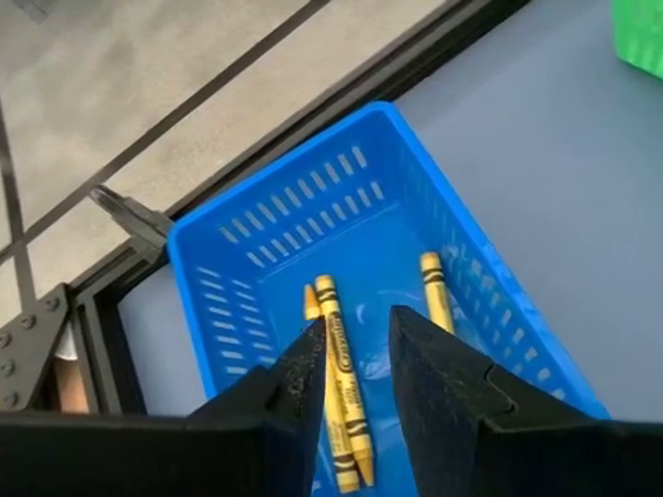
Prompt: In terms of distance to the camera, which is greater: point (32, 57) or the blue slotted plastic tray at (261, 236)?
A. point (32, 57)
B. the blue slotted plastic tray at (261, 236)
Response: A.

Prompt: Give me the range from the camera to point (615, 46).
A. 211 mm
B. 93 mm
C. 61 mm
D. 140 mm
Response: A.

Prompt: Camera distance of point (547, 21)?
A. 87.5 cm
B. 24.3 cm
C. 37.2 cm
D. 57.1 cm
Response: B.

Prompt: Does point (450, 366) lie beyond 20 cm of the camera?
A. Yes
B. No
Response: B.

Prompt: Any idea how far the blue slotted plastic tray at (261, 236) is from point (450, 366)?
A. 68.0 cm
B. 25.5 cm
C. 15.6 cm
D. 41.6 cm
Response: C.

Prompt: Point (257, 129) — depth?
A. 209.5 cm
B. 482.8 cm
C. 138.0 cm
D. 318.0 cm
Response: C.

